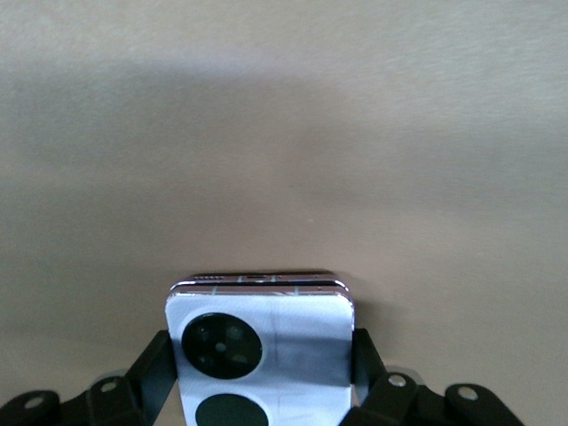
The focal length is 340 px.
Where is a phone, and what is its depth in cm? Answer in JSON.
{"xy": [259, 342], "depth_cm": 13.2}
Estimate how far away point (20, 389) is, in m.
0.176
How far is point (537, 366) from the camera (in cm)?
15.1
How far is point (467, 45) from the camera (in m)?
0.111
